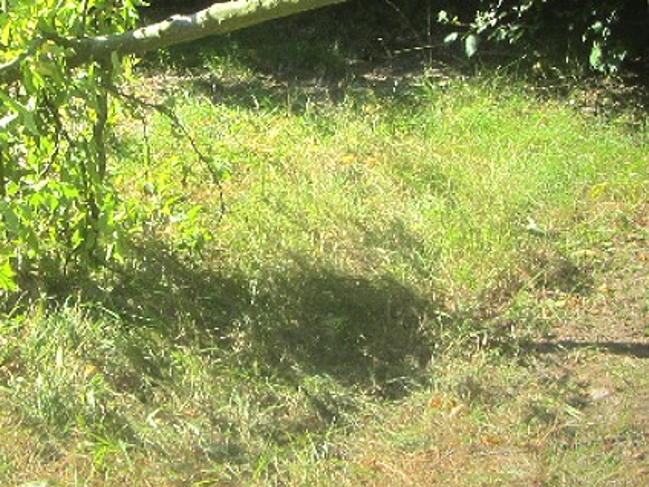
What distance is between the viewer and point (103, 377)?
4.40 m

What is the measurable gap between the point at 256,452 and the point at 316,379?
51 centimetres

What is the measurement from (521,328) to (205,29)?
5.79ft

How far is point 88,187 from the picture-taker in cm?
467

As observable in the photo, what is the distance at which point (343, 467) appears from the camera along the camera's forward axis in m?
4.01

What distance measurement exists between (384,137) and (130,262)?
2.03 metres

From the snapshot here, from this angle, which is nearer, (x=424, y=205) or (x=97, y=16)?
(x=97, y=16)

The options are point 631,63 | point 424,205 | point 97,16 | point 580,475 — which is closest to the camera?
point 580,475

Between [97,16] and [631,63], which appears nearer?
[97,16]

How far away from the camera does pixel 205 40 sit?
8885mm

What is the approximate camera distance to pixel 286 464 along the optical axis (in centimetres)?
402

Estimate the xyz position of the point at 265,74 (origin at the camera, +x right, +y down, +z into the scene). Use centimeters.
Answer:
(-41, -119, 815)

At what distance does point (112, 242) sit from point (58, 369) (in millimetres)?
633

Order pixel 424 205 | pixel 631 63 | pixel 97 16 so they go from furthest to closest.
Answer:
pixel 631 63 > pixel 424 205 > pixel 97 16

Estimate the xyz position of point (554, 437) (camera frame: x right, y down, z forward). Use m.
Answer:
(0.78, 0.66, 4.16)

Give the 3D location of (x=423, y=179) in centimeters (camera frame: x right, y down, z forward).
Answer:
(50, -33, 607)

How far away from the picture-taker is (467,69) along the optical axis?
317 inches

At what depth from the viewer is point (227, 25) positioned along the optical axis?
4.58 metres

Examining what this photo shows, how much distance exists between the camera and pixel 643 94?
291 inches

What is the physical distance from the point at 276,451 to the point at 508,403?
0.88 metres

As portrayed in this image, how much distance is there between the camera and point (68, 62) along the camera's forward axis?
4514 mm

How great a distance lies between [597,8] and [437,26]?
1641 mm
